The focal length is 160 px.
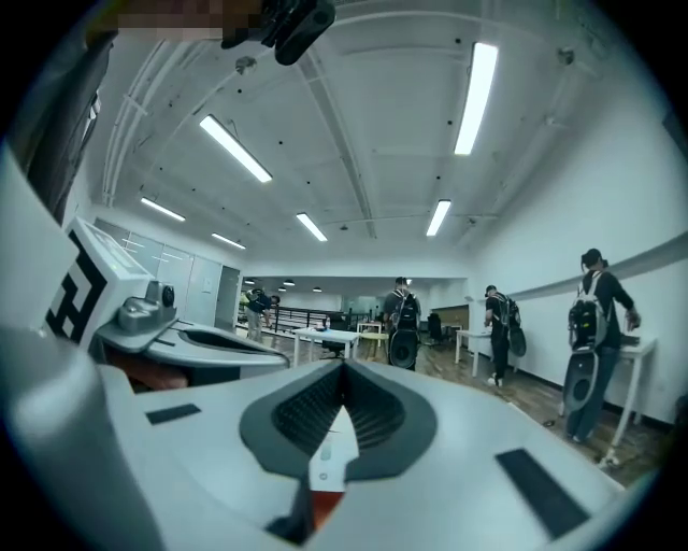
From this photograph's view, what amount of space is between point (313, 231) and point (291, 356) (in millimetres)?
2775

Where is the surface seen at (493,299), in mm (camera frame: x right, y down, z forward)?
(2256, 311, 1953)

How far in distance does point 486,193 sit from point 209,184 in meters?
5.990

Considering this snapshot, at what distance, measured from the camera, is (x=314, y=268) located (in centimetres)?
516.8

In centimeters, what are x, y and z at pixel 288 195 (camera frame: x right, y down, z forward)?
(-131.8, -193.6, 338.4)

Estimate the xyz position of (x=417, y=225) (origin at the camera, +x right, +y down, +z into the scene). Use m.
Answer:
(1.863, -1.395, 3.894)

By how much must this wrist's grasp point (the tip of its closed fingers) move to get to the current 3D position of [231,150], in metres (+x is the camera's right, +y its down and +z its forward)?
(-1.322, -1.557, 1.248)

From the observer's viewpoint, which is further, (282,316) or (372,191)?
(282,316)

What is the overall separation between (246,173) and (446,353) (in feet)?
20.932

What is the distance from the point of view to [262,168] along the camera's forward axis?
1732 millimetres

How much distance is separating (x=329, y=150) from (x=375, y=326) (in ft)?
16.103

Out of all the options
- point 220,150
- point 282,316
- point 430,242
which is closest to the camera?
point 220,150

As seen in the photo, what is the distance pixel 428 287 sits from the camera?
547.8 cm

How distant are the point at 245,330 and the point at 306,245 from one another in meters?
3.563

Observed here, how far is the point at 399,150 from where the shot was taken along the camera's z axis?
2.034m

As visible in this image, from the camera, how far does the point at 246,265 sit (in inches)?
232.92

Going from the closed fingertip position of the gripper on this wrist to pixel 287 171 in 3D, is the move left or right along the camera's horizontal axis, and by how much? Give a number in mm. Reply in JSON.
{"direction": "left", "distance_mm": 1120}

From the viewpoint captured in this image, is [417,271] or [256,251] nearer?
[417,271]

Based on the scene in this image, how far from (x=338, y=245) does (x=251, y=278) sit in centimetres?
374.4

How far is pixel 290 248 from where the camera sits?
215.75 inches

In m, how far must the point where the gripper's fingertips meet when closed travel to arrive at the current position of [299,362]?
3.241

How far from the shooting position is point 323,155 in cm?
233.2

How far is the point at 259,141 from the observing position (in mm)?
1998

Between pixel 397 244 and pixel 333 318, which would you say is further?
pixel 397 244

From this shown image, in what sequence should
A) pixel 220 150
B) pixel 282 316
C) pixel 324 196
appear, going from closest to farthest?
1. pixel 220 150
2. pixel 324 196
3. pixel 282 316

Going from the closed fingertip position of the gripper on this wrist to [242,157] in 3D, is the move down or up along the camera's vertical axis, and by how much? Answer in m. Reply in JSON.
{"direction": "up", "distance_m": 1.530}

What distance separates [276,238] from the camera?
18.494 ft
